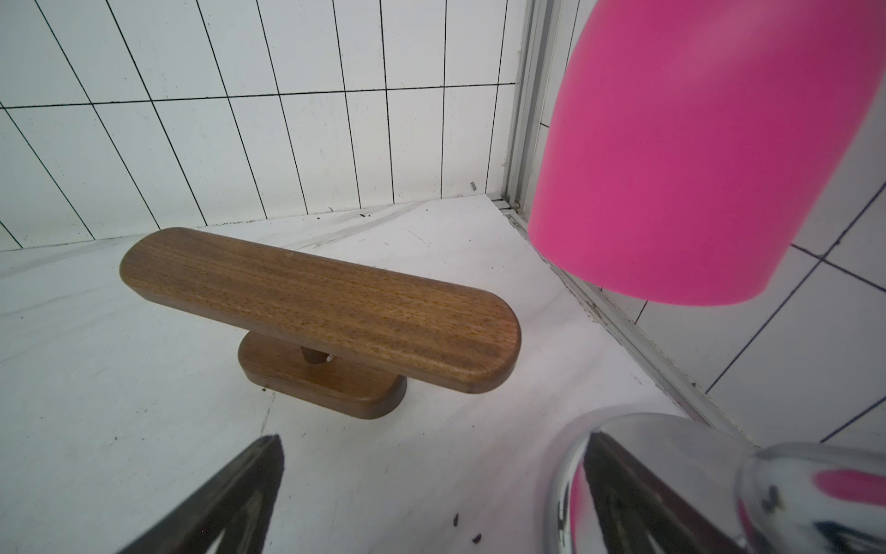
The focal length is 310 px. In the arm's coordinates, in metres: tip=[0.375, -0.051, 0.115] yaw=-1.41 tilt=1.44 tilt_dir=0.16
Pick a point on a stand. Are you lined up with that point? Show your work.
Stand: at (315, 306)
Spot straight below the gripper: below the picture
Gap right in the picture: about -0.065 m
Gap up in the picture: about 0.081 m
Picture right, in the arm's axes = (cos(yaw), sin(yaw)) = (cos(-1.41), sin(-1.41)) = (0.160, -0.987)
Picture up, in the arm's axes = (-sin(yaw), cos(yaw)) = (0.987, 0.160)
Move = gap right * picture right + gap up * picture up = -0.065 * (0.160, -0.987) + 0.081 * (0.987, 0.160) = (0.070, 0.077) m
Target = tip + move = (0.375, -0.051) + (0.070, 0.077) = (0.445, 0.026) m
Length of the move = sqrt(0.070^2 + 0.077^2) = 0.104 m
Lined up (within 0.02 m)? 0.104 >= 0.02, so no
